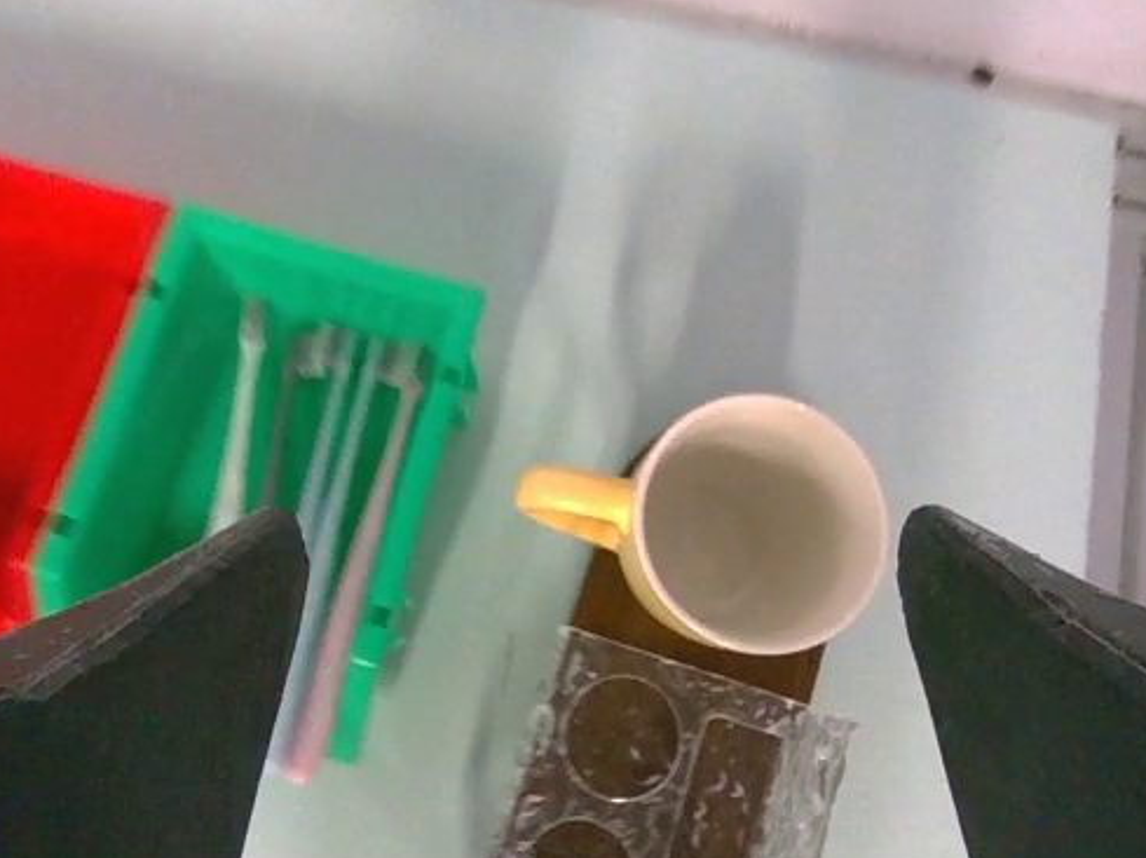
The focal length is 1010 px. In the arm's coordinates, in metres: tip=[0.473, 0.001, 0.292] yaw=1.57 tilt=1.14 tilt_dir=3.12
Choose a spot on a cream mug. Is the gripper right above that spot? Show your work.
Cream mug: pixel (741, 521)
Spot straight below the gripper: (569, 616)
Gap right in the picture ≈ 0.067 m
Gap up in the picture ≈ 0.036 m
Picture right, in the arm's axes = (cos(yaw), sin(yaw)) = (cos(1.57), sin(1.57)) = (0.001, 1.000)
Picture up, in the arm's axes = (-sin(yaw), cos(yaw)) = (-1.000, 0.001)
Move = gap right × picture right + gap up × picture up = 0.067 × (0.001, 1.000) + 0.036 × (-1.000, 0.001) = (-0.036, 0.067) m
Target = tip + move = (0.473, 0.001) + (-0.036, 0.067) = (0.437, 0.068) m
Distance to move = √((-0.036)² + 0.067²) = 0.076 m
Lined up (within 0.02 m)? 0.076 ≥ 0.02, so no
